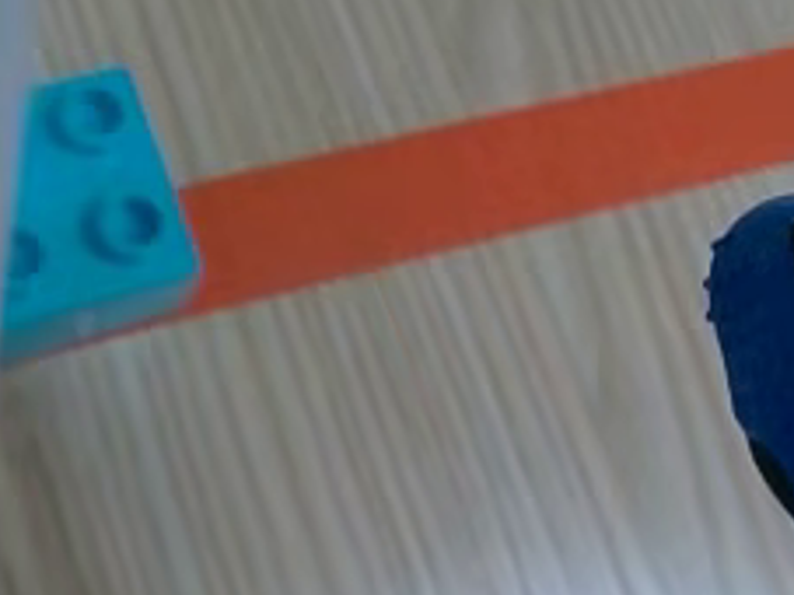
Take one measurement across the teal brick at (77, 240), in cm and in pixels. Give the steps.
Physical span ~ 3.4 cm
Edge pixels: (31, 93), (106, 330)
Span in pixels = sqrt((106 - 31)**2 + (330 - 93)**2) = 249 px
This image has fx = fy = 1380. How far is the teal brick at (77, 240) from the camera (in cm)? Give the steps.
Distance from the camera = focal length * physical span / span in pixels = 1380 * 3.4 / 249 = 18.8 cm
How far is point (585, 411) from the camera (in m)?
0.207
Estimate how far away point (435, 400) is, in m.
0.203
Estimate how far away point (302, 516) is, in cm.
19.3
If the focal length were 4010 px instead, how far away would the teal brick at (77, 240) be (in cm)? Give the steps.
Distance from the camera = focal length * physical span / span in pixels = 4010 * 3.4 / 249 = 54.8 cm
